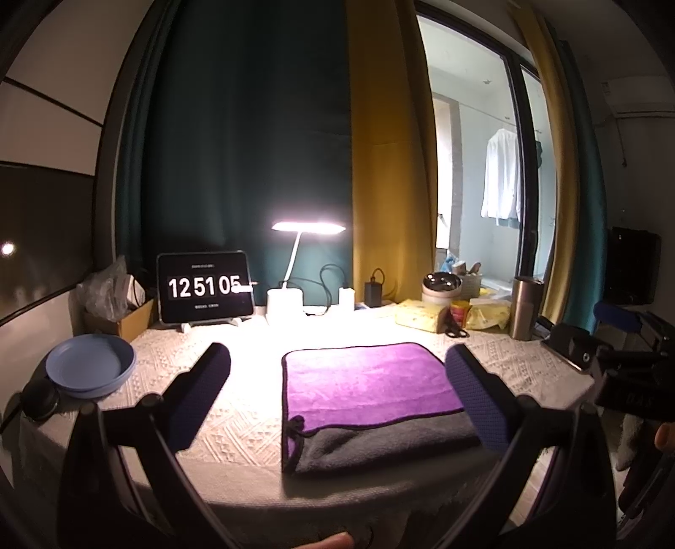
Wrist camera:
Q1. Tell me if pixel <330, 347> is beyond 0.8m from the camera.
A1. Nope

Q2. need distance pixel <330, 347> to pixel <512, 231>
Answer in m. Round it. Reply in plain English.
A2. I get 2.47m.

Q3. How far back from the lens is pixel <512, 231> in m? Round it. Reply in plain English.
A3. Estimated at 2.14m.

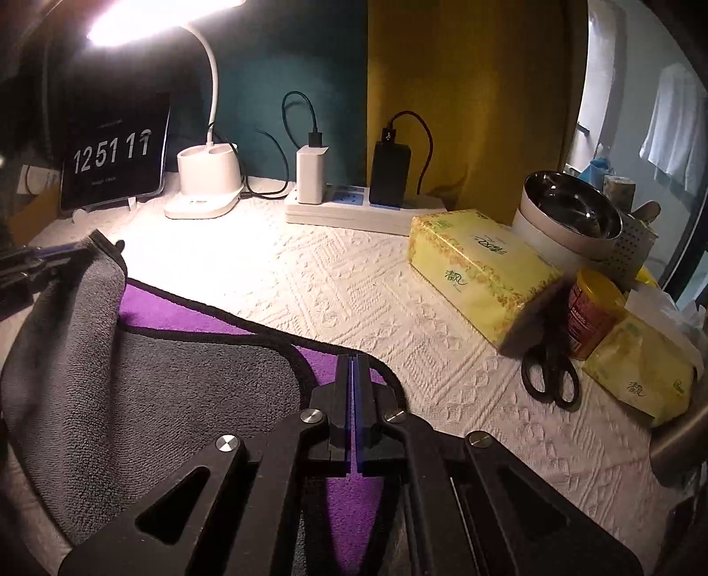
Q4. Tell me if pixel <513, 247> is beyond 0.09m from the camera.
A4. Yep

Q5. need distance pixel <315, 203> to pixel <525, 175>
Answer in m. Round it. Reply in plain English.
A5. I get 0.26m.

Q6. How far back from the lens is pixel <357, 79> in m? Round it. Reply in plain English.
A6. Estimated at 0.26m.

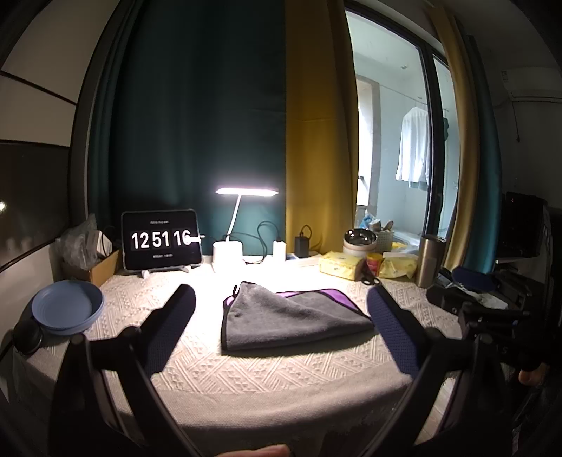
Q7. Tell me if pixel <314, 291> is beyond 0.72m from the camera.
A7. Nope

Q8. need distance pixel <310, 219> to pixel <166, 83>
Answer in m. Round it. Reply in plain English.
A8. I get 0.70m.

Q9. How far back from the lens is pixel <310, 219> in m? Round it. Reply in plain English.
A9. Estimated at 0.77m.

